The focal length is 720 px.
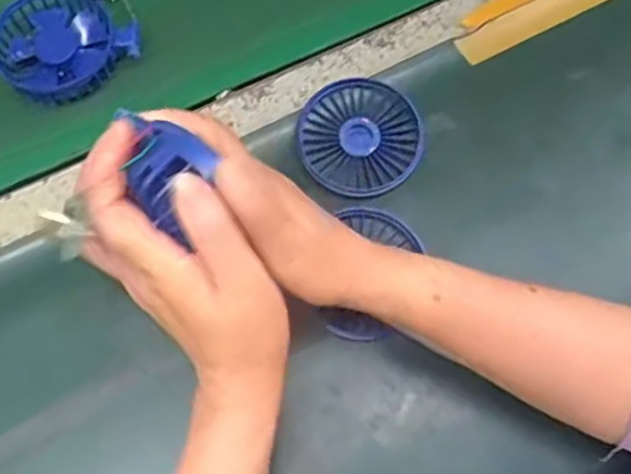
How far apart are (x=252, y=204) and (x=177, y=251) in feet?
0.143

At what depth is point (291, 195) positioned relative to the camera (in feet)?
1.212

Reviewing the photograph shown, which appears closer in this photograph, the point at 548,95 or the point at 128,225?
the point at 128,225

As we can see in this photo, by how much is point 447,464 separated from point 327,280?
0.173m

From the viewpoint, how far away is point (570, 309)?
1.316 ft

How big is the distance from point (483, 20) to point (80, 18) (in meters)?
0.304

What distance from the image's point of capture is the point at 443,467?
469 millimetres

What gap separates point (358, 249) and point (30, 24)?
0.321 m

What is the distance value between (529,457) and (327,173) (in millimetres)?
226

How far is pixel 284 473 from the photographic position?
0.464m

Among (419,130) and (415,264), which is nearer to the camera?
(415,264)

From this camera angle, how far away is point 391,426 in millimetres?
474

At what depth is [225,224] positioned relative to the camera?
1.109ft

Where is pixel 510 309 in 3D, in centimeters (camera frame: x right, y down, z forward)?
(10.5, 3.9, 39.2)

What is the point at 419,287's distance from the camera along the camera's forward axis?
1.261 feet

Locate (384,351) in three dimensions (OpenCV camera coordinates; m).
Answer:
(0.045, 0.074, 0.472)

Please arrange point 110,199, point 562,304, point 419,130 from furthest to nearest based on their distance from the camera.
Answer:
point 419,130, point 562,304, point 110,199

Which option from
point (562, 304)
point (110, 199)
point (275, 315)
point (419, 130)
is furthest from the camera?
point (419, 130)

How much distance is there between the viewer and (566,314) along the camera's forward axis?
0.398 metres

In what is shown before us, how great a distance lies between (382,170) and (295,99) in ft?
0.273

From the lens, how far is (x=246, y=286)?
13.52 inches

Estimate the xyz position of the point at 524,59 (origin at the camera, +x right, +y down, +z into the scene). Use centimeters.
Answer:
(15.5, -13.2, 52.8)

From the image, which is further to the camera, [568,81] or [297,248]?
[568,81]
